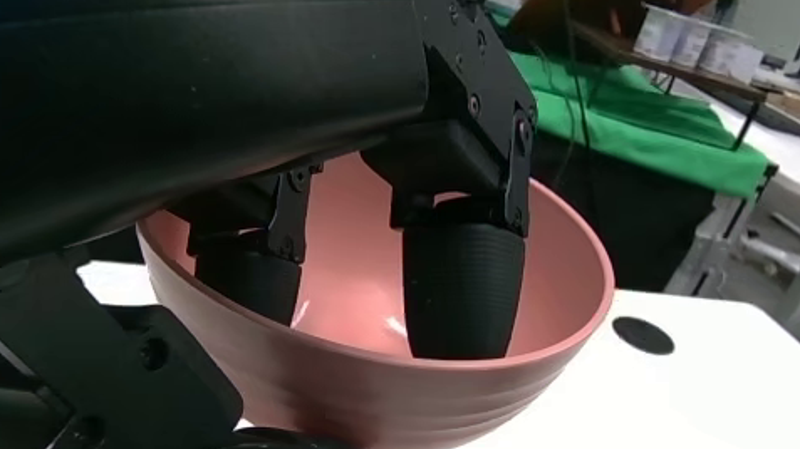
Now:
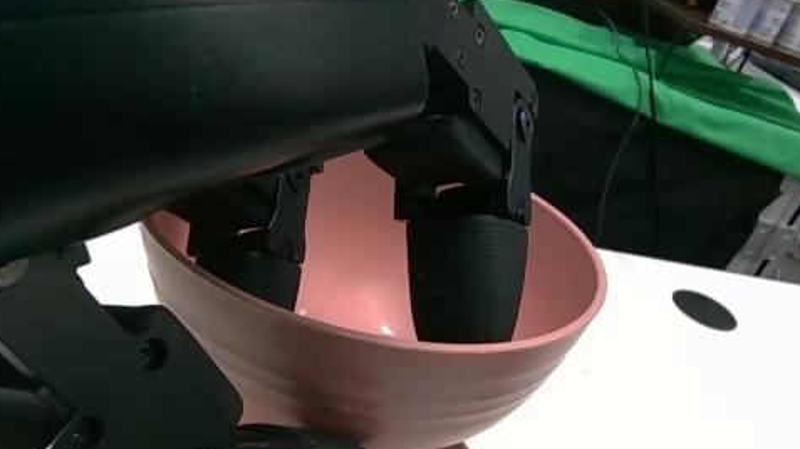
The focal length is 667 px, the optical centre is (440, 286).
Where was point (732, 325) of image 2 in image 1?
[671, 349]
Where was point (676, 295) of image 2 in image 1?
[616, 323]
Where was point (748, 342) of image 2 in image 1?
[687, 365]
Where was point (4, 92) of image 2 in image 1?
on the gripper
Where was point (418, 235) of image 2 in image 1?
moved
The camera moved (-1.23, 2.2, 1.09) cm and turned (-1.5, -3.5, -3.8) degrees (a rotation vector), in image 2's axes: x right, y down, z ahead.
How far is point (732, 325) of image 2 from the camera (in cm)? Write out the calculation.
Same point in image 1: (671, 349)
Lens distortion: small
Corrected for the turn = (671, 349) rotated by (1.5, 3.5, 3.8) degrees = (713, 350)
Shift in y = 350 - 325 = 25 px
Pixels from centre = 350 - 286 = 64 px
Depth = (focal length * move down - pixels from centre * move ahead) / shift = (667 * 2.2 - 64 * 1.09) / 25 = (1467.4 - 69.76) / 25 = 1397.64 / 25 = 55.9 cm
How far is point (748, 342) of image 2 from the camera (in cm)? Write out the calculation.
Same point in image 1: (687, 365)
Lens distortion: small
Corrected for the turn = (687, 365) rotated by (1.5, 3.5, 3.8) degrees = (728, 367)
Shift in y = 367 - 342 = 25 px
Pixels from centre = 367 - 286 = 81 px
Depth = (focal length * move down - pixels from centre * move ahead) / shift = (667 * 2.2 - 81 * 1.09) / 25 = (1467.4 - 88.29) / 25 = 1379.11 / 25 = 55.2 cm
